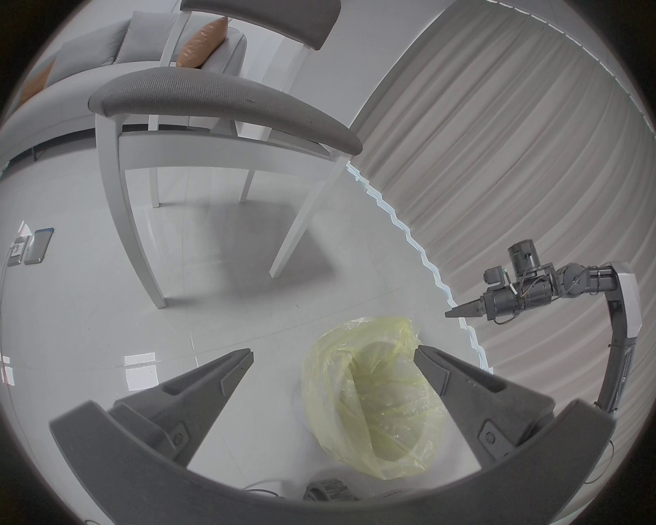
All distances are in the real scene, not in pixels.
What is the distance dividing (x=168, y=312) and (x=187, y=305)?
0.051 metres

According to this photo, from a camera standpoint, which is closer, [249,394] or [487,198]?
[249,394]

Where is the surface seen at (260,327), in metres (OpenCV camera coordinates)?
(-0.181, 0.171, 0.439)

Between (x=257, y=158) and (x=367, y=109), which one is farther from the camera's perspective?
(x=367, y=109)

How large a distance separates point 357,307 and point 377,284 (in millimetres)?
199

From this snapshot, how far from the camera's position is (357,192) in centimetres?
142.3

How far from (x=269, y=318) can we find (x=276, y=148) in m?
0.413

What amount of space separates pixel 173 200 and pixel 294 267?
0.519 metres

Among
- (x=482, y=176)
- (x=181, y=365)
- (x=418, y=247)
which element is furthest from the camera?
(x=418, y=247)

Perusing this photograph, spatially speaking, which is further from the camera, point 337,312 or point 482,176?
point 482,176

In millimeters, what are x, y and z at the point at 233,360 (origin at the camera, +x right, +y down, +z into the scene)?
(-48, 49, 77)

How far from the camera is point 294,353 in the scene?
444 mm

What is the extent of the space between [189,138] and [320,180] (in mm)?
226

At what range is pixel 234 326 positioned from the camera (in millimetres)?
404

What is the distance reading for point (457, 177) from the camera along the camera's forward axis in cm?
109.5

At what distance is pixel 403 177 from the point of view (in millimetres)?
1380

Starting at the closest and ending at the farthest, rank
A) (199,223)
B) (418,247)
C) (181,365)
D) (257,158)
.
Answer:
(257,158) → (181,365) → (199,223) → (418,247)

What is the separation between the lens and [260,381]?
35.9cm

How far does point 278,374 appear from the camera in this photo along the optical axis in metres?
0.391

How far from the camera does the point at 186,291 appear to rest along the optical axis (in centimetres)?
38.2

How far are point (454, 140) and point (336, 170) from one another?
1.450 metres

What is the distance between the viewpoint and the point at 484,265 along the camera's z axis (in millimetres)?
1012

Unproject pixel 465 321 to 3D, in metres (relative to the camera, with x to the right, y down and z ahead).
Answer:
(1.027, 0.433, 1.095)
